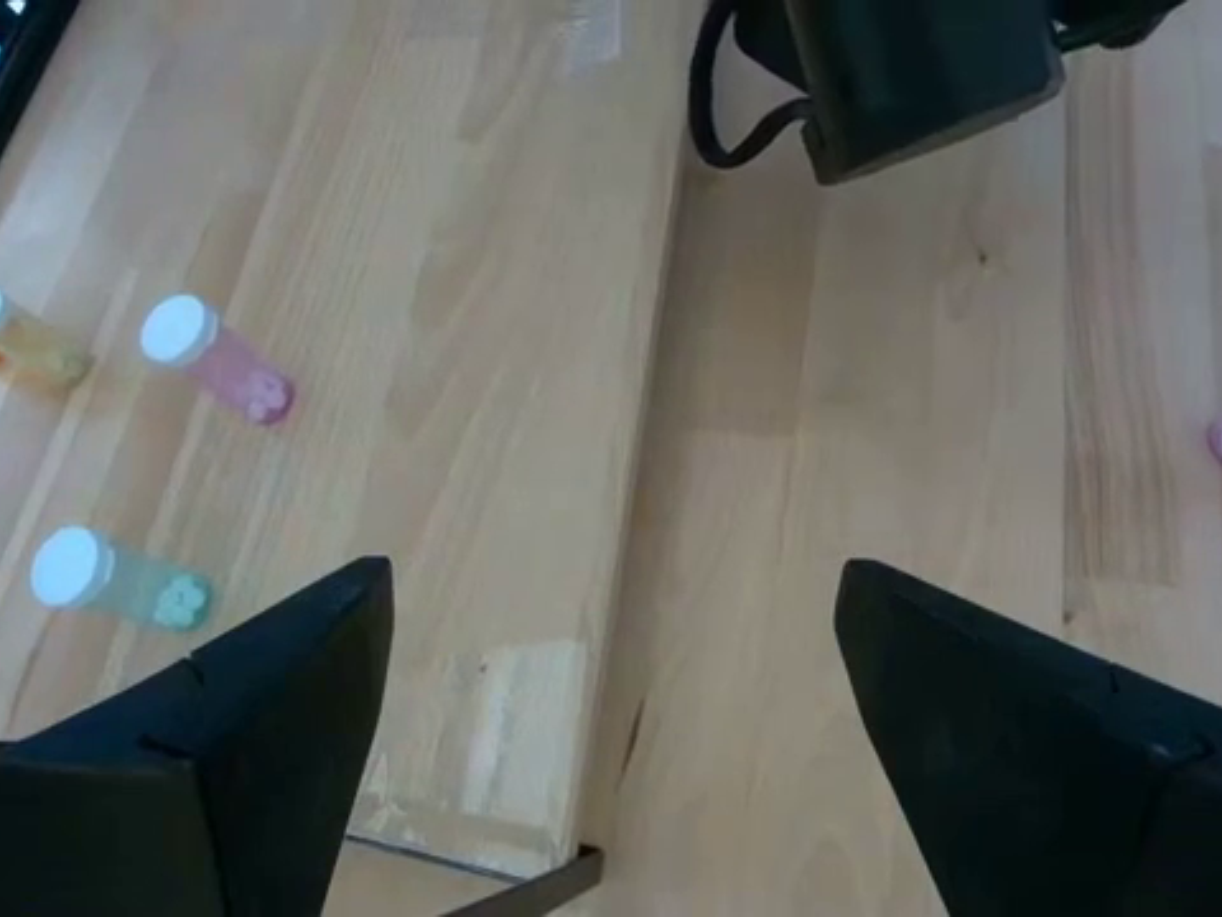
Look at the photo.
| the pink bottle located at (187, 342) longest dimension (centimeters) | 6 |
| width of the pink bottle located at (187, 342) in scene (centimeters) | 2 |
